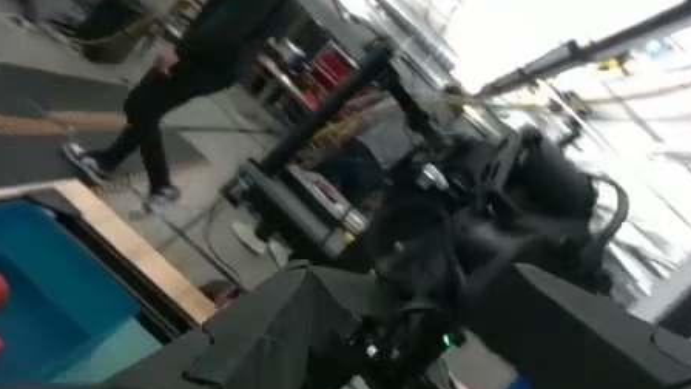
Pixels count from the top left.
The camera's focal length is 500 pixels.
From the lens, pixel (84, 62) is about 3813 millimeters away.
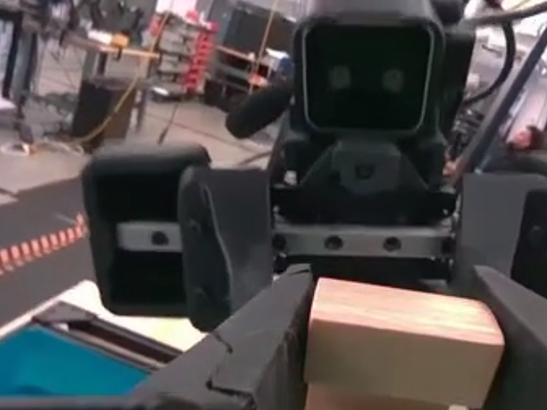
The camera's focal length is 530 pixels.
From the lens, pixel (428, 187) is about 184 millimeters away.
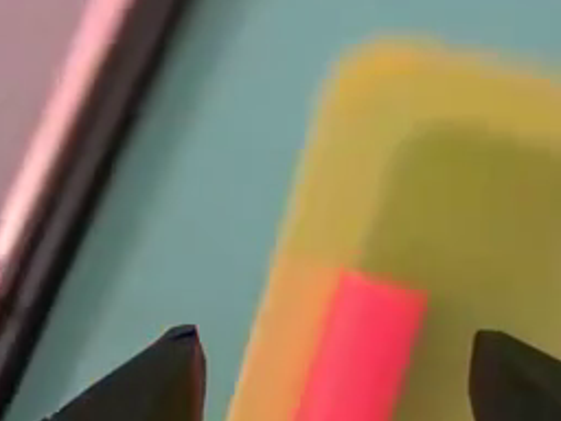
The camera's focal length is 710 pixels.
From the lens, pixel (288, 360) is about 230 millimeters away.
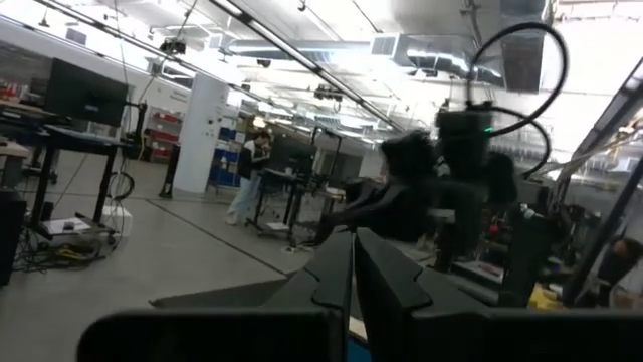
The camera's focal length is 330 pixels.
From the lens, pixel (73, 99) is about 2447 millimeters away.
